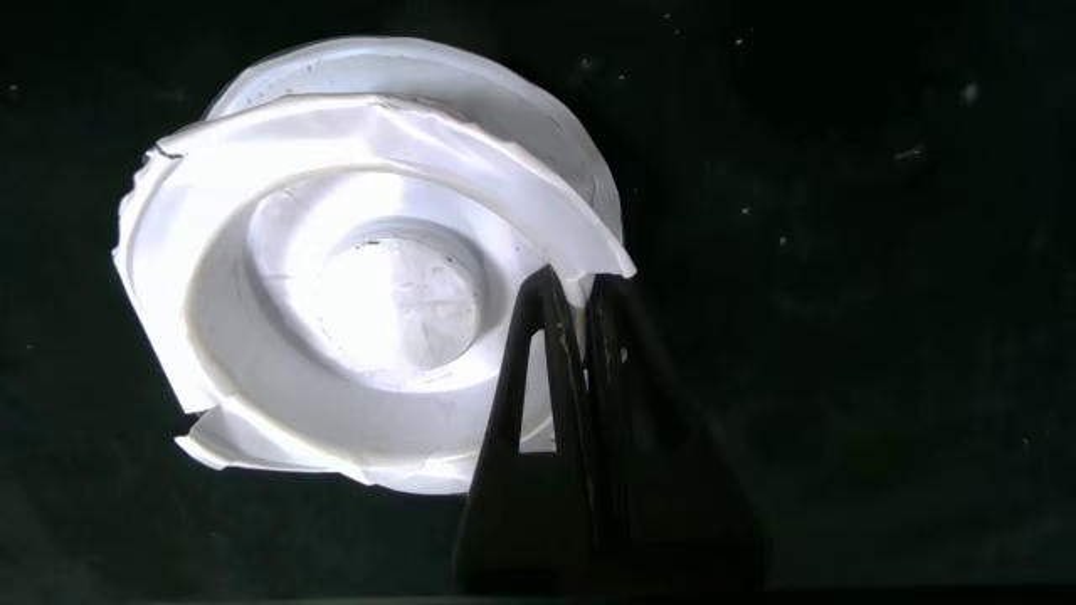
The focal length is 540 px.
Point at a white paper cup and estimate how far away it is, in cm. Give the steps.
Location: (363, 343)
Opposite edges: (201, 460), (501, 68)
Apparent size = sqrt((501 - 201)**2 + (460 - 68)**2) = 494 px
Physical size ~ 11.9 cm
Distance from the camera = focal length * physical size / apparent size = 540 * 11.9 / 494 = 13.0 cm
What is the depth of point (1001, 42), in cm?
11.3
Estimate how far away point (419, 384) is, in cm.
14.4
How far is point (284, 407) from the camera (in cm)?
13.3
